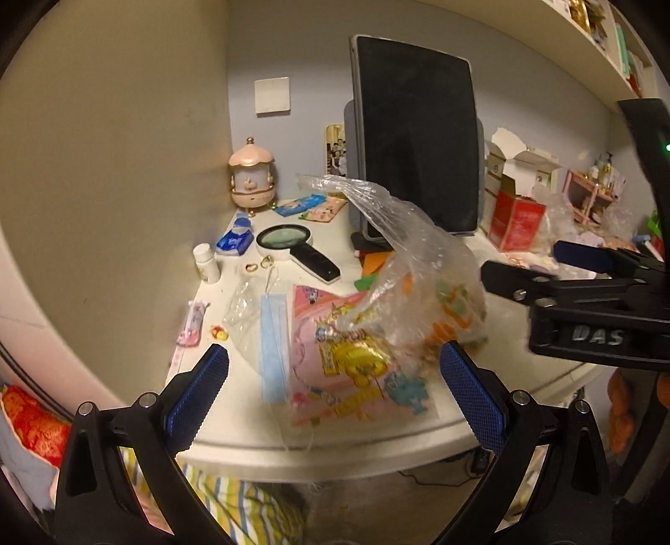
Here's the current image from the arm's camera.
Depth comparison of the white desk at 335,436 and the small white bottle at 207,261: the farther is the small white bottle.
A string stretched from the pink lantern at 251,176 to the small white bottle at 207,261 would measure 10.2 inches.
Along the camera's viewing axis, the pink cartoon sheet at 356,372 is 10.5 inches out.
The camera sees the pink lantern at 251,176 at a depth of 21.3 inches.
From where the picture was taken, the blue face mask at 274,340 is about 12.2 inches away.
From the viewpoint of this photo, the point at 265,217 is 23.5 inches away.
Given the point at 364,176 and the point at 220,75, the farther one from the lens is the point at 220,75.
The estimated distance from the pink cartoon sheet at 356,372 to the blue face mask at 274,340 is 4.4 inches.
